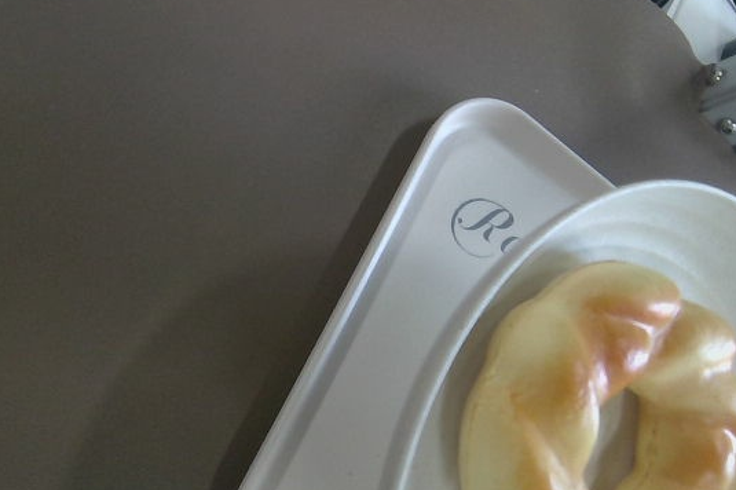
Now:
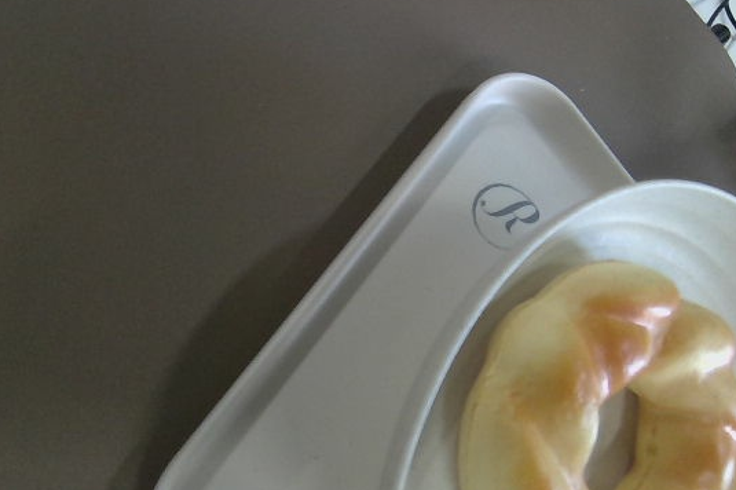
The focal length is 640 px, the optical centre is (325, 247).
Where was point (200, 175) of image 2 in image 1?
[209, 255]
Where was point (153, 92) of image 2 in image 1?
[157, 194]
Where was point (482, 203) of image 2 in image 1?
[459, 219]
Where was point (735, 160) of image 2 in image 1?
[696, 122]
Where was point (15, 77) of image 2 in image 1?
[42, 210]
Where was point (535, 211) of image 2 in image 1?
[509, 217]
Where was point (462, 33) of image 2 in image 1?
[417, 68]
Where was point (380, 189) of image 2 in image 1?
[366, 228]
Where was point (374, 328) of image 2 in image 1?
[382, 351]
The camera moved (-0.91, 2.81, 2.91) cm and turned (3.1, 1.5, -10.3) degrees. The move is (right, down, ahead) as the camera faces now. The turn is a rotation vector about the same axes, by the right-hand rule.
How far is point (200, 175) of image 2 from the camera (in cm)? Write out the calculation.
In image 1: (209, 255)
Lens distortion: small
With the camera's turn undone = (209, 255) rotated by (-3.1, -1.5, 10.3) degrees = (189, 267)
Disparity in y = 267 − 175 = 92 px
Pixels from centre = 267 − 247 = 20 px
Depth = (focal length × move down − pixels from centre × move ahead) ÷ disparity = (640 × 2.81 − 20 × 2.91) ÷ 92 = (1798.4 − 58.2) ÷ 92 = 1740.2 ÷ 92 = 18.9 cm
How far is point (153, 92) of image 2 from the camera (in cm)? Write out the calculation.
In image 1: (157, 194)
Lens distortion: small
With the camera's turn undone = (157, 194) rotated by (-3.1, -1.5, 10.3) degrees = (149, 198)
Disparity in y = 198 − 92 = 106 px
Pixels from centre = 198 − 247 = -49 px
Depth = (focal length × move down − pixels from centre × move ahead) ÷ disparity = (640 × 2.81 − (-49) × 2.91) ÷ 106 = (1798.4 − (-142.59)) ÷ 106 = 1940.99 ÷ 106 = 18.3 cm
